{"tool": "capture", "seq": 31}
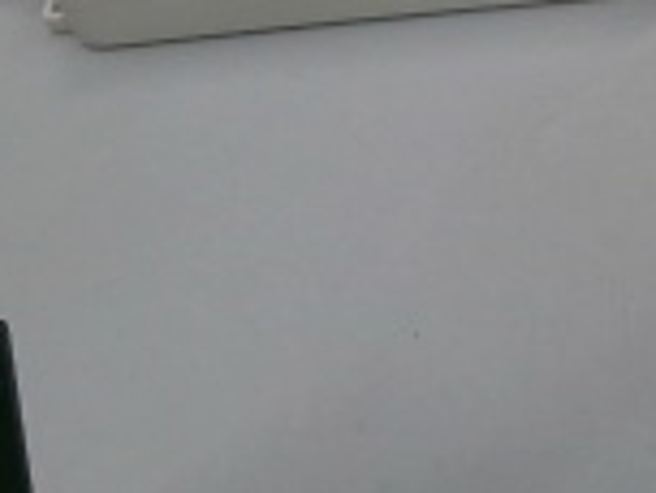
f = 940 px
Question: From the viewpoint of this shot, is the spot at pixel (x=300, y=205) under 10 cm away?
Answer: No.

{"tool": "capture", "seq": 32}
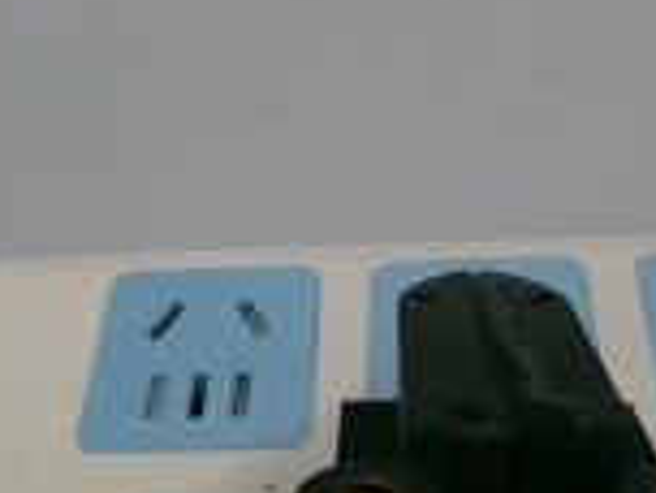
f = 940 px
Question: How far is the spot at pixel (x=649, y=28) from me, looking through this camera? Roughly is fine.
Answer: 24 cm.

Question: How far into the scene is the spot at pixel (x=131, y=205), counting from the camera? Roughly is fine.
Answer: 21 cm.

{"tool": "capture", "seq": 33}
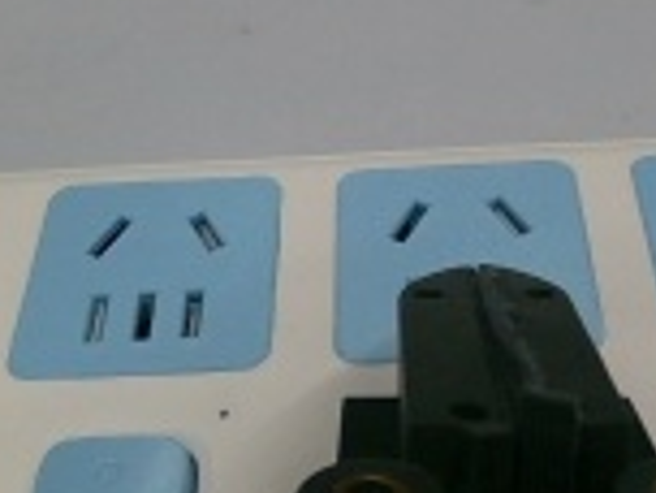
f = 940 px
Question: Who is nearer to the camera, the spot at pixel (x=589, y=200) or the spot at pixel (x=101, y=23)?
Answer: The spot at pixel (x=589, y=200).

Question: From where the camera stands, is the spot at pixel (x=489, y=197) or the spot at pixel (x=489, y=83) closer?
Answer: The spot at pixel (x=489, y=197).

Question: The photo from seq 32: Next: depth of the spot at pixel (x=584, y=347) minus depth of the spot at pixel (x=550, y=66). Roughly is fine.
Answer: -14 cm.

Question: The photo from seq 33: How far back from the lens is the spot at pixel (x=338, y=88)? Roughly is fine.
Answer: 20 cm.

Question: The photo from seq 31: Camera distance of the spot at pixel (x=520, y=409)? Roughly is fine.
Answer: 18 cm.

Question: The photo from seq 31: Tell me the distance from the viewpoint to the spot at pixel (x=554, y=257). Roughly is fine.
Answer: 20 cm.

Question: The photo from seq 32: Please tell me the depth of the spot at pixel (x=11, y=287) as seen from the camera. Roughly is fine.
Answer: 16 cm.

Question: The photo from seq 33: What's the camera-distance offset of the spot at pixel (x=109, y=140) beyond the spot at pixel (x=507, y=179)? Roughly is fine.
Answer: 6 cm.

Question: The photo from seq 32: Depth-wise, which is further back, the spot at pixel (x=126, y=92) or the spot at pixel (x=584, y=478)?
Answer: The spot at pixel (x=126, y=92).

